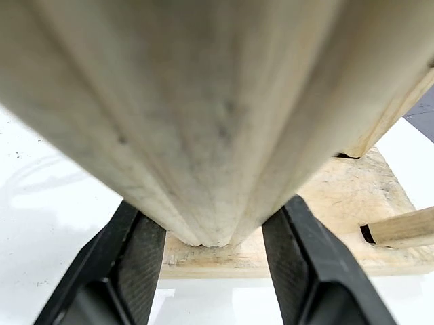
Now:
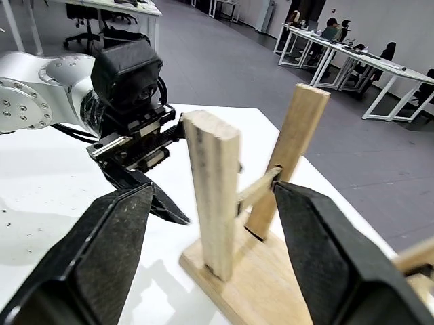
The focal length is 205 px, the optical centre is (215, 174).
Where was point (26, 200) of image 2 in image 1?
out of view
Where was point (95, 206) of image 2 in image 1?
on the gripper
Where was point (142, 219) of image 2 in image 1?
on the gripper
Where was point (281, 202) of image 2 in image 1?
on the gripper
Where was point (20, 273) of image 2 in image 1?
out of view
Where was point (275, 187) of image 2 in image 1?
on the gripper
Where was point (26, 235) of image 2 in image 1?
out of view
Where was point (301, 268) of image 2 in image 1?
on the gripper
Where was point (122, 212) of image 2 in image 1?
on the gripper
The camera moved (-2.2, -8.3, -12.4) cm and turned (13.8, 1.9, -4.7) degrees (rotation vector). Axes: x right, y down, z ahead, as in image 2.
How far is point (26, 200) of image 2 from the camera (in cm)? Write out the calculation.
Same point in image 1: out of view, so can't triangulate
Estimated depth: about 30.7 cm
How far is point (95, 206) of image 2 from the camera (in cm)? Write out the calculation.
Same point in image 1: it moves with the camera, so can't triangulate
Estimated depth: about 7.0 cm
